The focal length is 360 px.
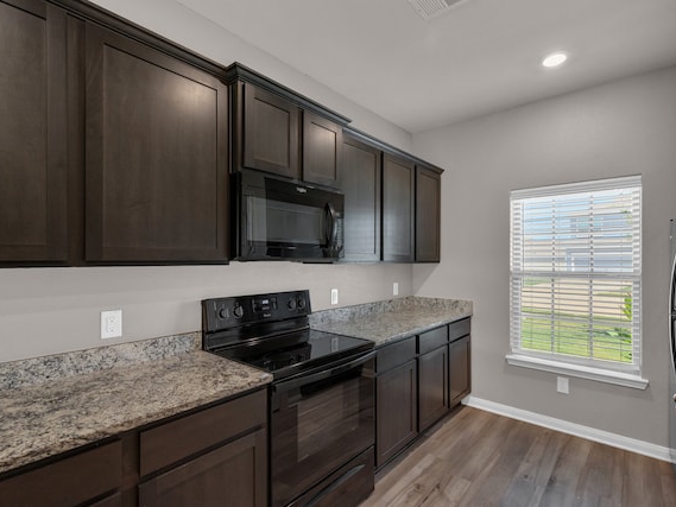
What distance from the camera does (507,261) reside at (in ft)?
10.5

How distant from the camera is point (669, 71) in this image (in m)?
2.48

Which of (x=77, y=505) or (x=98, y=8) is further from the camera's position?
(x=98, y=8)

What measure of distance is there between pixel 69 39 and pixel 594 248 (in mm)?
3454

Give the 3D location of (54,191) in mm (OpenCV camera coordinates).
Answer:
(-998, -217, 1284)

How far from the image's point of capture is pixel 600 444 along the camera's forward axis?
271cm

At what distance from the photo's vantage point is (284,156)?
2.02 meters

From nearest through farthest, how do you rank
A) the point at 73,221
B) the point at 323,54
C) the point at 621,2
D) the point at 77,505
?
the point at 77,505 < the point at 73,221 < the point at 621,2 < the point at 323,54

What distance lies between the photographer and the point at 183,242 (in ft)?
5.41

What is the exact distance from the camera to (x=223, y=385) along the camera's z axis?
145 cm

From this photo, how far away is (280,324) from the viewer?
2.37m

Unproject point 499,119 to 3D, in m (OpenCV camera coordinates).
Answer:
(1.49, -1.24, 3.27)

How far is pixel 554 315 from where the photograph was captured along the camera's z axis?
3.01 m

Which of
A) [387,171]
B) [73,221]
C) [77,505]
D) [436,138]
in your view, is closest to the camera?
[77,505]

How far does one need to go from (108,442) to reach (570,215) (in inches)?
131

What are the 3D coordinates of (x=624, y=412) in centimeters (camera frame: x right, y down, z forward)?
(217, 121, 266)

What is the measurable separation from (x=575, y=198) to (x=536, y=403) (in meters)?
1.77

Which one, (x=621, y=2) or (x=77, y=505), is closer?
(x=77, y=505)

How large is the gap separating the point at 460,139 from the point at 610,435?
9.21 ft

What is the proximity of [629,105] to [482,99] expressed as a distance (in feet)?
3.43

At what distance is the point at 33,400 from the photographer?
131 cm

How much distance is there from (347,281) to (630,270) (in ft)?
7.12

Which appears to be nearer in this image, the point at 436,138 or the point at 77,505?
the point at 77,505
